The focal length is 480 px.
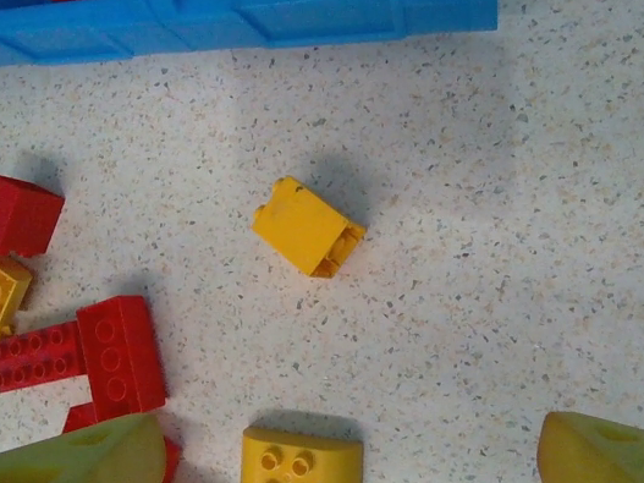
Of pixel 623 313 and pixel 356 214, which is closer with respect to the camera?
pixel 623 313

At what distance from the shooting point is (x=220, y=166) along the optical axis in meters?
0.28

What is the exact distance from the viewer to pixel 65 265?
307 millimetres

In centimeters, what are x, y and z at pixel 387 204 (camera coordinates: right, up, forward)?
(3.3, 1.8, 23.9)

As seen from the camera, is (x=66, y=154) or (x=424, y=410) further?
(x=66, y=154)

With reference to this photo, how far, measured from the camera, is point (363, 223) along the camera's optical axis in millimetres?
243

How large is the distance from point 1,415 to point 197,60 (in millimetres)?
259

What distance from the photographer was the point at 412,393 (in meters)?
0.23

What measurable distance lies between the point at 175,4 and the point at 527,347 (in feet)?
0.73

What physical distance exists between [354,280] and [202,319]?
0.09 m

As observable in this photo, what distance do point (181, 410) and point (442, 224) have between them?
17.6 centimetres

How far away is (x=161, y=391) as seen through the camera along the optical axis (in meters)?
0.27

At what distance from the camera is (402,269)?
0.23 metres

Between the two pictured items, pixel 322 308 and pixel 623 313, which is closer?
pixel 623 313

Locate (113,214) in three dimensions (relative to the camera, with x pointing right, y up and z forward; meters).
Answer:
(-0.127, 0.016, 0.298)

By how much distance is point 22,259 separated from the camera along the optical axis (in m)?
0.32

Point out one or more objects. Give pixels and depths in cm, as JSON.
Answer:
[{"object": "rounded yellow brick", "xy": [303, 472], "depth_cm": 21.7}]

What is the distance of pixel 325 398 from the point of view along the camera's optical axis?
24.0 cm
